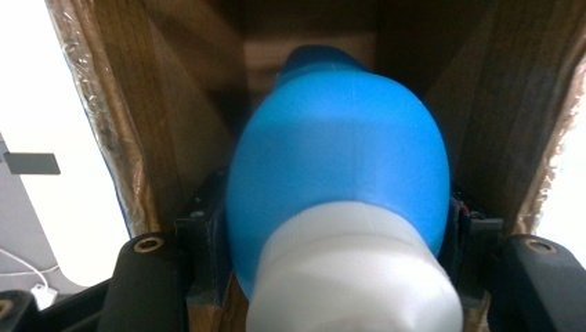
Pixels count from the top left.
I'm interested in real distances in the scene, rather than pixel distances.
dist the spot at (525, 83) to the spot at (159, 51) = 9.4 cm
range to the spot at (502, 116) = 7.6 cm
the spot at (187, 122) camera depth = 8.6 cm
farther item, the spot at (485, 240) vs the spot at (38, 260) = the spot at (38, 260)
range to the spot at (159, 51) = 8.5 cm
